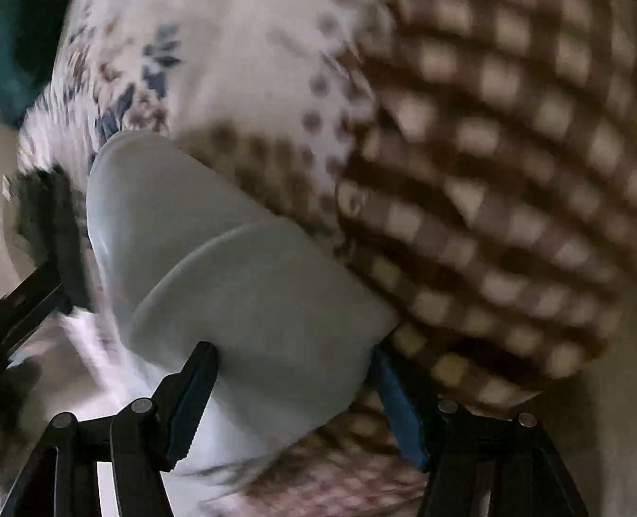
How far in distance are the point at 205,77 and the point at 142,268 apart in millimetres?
124

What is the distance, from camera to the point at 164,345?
0.401 ft

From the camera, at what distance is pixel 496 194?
9.6 cm

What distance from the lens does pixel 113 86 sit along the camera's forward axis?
0.210 m

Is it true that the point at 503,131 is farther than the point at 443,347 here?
No

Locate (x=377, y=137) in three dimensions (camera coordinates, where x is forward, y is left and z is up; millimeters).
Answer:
(114, -25, 50)

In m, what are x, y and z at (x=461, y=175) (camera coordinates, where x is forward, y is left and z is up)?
(0.101, -0.056, 0.032)

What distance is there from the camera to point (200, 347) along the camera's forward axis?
0.114 m

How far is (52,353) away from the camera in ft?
4.489

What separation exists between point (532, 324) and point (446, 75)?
0.107 meters

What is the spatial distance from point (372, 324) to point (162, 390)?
89 mm

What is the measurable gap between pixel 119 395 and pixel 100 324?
0.378 metres

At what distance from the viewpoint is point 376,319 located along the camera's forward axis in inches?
4.99

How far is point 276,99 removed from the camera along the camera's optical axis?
13.3 cm

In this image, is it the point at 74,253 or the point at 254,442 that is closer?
the point at 254,442

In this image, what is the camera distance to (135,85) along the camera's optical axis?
18.9 centimetres

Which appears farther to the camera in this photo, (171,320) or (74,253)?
(74,253)
